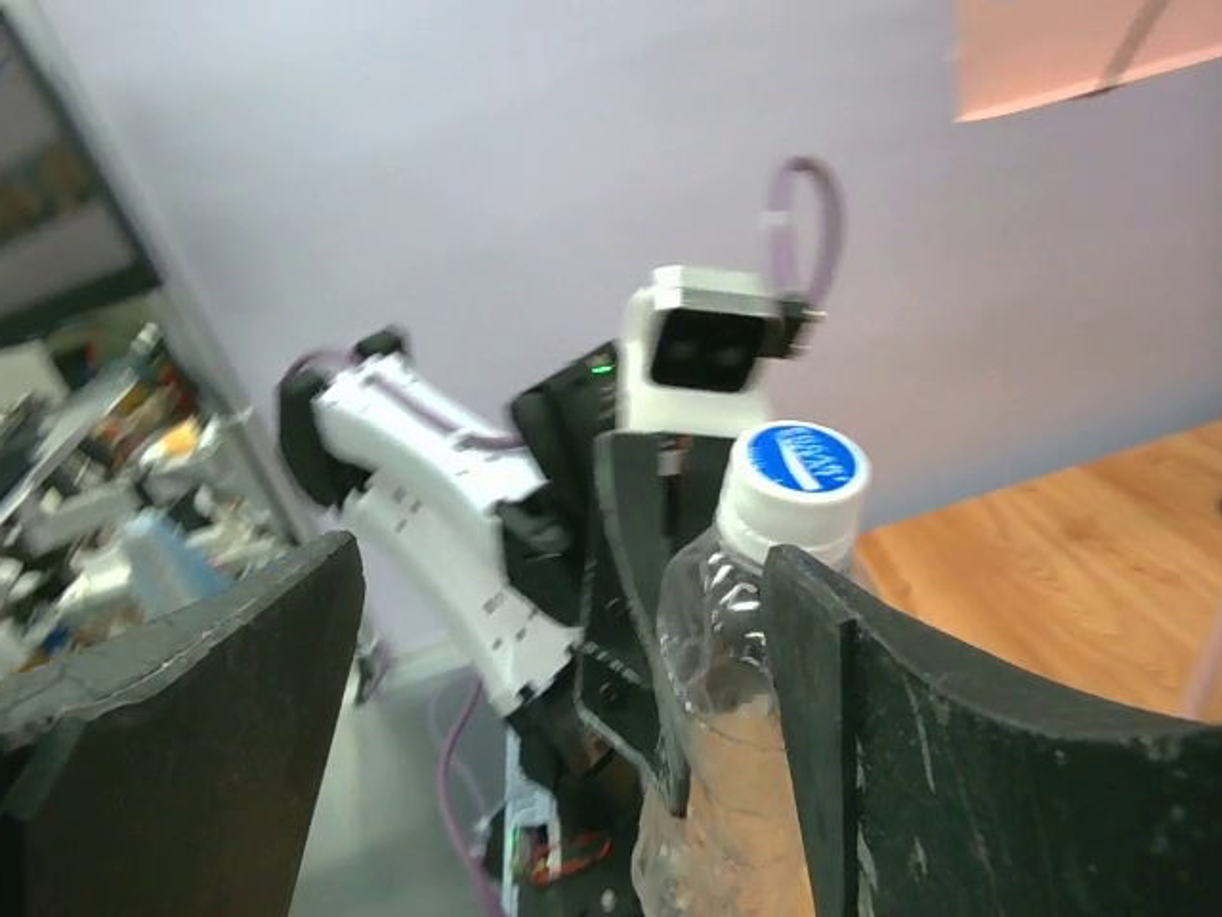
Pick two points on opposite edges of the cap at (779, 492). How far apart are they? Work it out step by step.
Actual span ≈ 3.0 cm
Endpoints: (723, 480), (859, 510)
Apparent span = √((859 − 723)² + (510 − 480)²) = 139 px
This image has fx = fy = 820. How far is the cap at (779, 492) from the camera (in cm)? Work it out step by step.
Depth = focal length × actual span / apparent span = 820 × 3.0 / 139 = 17.7 cm
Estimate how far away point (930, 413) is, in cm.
85.5
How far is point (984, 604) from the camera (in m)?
0.72
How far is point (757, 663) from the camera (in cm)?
18.9
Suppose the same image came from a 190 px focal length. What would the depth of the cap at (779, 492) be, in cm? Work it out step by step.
Depth = focal length × actual span / apparent span = 190 × 3.0 / 139 = 4.1 cm
